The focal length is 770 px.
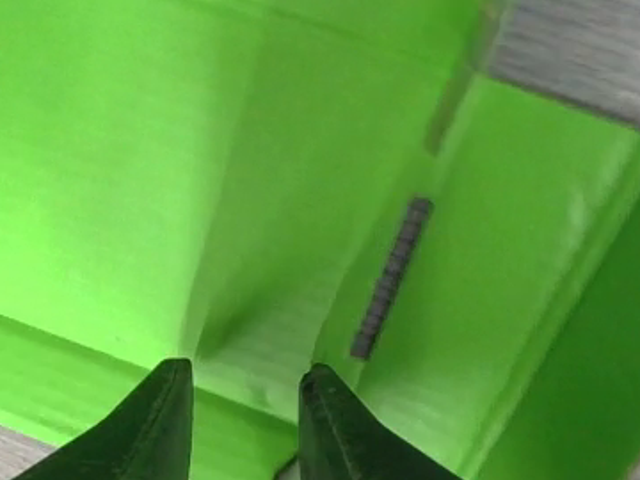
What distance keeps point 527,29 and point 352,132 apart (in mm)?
30

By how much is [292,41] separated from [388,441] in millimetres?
64

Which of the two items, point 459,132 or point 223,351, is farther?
point 223,351

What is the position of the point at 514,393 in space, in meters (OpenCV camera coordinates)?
(0.034, 0.027, 0.137)

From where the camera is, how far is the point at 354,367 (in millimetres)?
145

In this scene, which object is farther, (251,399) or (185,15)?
(251,399)

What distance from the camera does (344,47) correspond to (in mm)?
122

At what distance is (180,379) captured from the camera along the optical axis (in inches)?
5.15

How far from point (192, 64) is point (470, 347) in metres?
0.068

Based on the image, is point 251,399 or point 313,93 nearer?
point 313,93

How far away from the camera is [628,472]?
0.116 m

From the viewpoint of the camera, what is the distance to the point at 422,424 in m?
0.145

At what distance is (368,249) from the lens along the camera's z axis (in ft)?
0.445

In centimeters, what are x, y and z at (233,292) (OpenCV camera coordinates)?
(-1.7, 1.0, 14.5)

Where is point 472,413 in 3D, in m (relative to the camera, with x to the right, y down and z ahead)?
(0.028, 0.032, 0.142)

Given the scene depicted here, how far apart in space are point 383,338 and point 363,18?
5.6cm

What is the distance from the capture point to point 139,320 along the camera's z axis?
15.3 cm

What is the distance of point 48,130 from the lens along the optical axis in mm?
138

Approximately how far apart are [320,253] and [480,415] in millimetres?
42

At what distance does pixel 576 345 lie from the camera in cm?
12.8

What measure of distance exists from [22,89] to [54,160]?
0.014 metres
